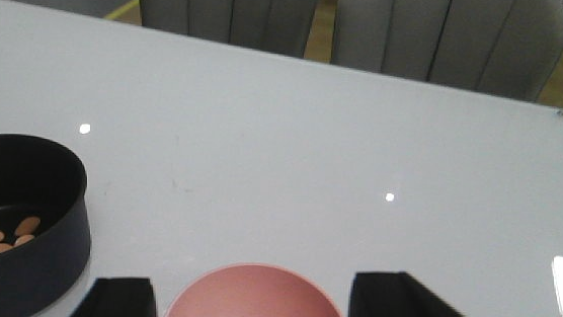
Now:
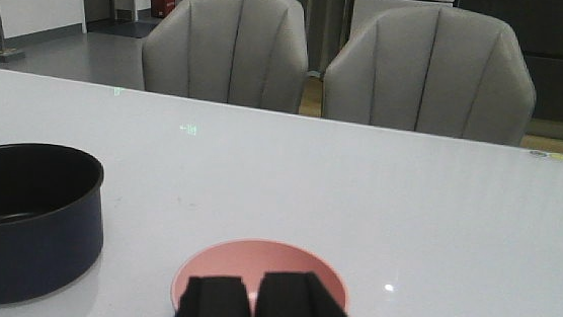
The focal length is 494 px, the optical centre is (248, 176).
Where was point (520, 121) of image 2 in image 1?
[552, 58]
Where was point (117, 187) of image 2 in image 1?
[107, 166]
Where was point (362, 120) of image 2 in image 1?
[376, 52]
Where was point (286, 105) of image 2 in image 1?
[294, 33]
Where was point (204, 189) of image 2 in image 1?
[200, 167]
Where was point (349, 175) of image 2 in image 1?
[359, 144]
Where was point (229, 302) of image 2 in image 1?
on the gripper
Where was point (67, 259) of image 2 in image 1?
[51, 281]
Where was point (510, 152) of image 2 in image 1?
[538, 108]
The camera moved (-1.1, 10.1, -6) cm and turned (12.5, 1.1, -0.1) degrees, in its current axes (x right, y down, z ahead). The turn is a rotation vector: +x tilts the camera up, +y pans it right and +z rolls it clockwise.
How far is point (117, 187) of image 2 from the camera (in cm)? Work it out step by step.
In image 1: (107, 166)
Lens distortion: small
Without the rotation = (107, 166) rotated by (-12.5, -1.1, 0.1) degrees = (94, 275)
Shift in y = 275 - 187 = 88 px
Pixels from centre = 275 - 176 = 99 px
Depth = (focal length * move down - pixels from centre * move ahead) / shift = (494 * 10.1 - 99 * (-6)) / 88 = (4989.4 - (-594)) / 88 = 5583.4 / 88 = 63.4 cm
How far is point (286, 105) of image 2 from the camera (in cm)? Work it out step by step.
In image 1: (294, 33)
Lens distortion: small
Without the rotation = (294, 33) rotated by (-12.5, -1.1, 0.1) degrees = (283, 145)
Shift in y = 145 - 105 = 40 px
Pixels from centre = 145 - 176 = -31 px
Depth = (focal length * move down - pixels from centre * move ahead) / shift = (494 * 10.1 - (-31) * (-6)) / 40 = (4989.4 - 186) / 40 = 4803.4 / 40 = 120.1 cm
